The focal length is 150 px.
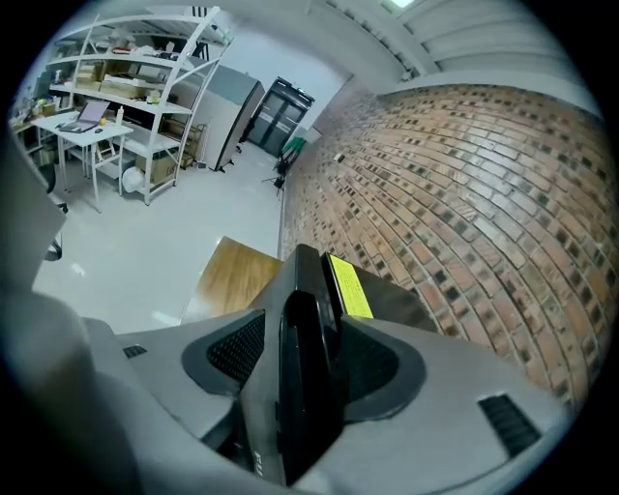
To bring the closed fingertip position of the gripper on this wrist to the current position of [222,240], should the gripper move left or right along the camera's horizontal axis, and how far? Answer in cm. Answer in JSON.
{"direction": "left", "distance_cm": 41.5}

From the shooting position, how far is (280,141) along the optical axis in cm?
474.6

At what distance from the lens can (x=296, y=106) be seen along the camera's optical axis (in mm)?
3991

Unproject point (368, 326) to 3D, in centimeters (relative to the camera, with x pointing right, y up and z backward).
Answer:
(4.1, -5.5, -8.3)

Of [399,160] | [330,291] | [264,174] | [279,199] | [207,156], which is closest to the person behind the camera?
[330,291]

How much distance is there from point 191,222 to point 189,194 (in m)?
0.584

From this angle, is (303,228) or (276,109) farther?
(276,109)

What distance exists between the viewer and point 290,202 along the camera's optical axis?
2.570 meters

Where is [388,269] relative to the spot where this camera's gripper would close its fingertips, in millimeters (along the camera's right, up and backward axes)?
(388, -76, -509)

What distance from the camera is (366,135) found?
1.237 meters

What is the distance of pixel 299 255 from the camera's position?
0.457ft

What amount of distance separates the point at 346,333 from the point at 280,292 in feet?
0.218

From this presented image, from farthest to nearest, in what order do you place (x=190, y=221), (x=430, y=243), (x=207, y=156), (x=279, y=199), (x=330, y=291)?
(x=279, y=199) → (x=207, y=156) → (x=190, y=221) → (x=430, y=243) → (x=330, y=291)

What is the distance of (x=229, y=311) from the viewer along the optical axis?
48.1 cm

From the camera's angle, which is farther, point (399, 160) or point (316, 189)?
point (316, 189)

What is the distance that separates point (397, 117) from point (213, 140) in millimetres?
2806

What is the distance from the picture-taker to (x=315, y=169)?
2124 millimetres

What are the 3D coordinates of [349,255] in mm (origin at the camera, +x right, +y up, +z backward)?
(268, -88, -869)

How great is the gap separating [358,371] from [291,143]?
17.164 ft

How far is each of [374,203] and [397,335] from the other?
0.914 m

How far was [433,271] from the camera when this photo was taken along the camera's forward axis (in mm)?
441

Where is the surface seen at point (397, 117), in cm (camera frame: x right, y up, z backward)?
(78.6, 106.9, -90.6)

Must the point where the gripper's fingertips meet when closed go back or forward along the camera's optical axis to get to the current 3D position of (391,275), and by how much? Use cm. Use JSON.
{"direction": "forward", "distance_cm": 48.7}

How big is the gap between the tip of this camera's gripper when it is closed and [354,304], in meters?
0.061

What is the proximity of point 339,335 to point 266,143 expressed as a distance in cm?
613.6

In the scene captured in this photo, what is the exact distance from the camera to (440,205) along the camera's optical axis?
0.489 m
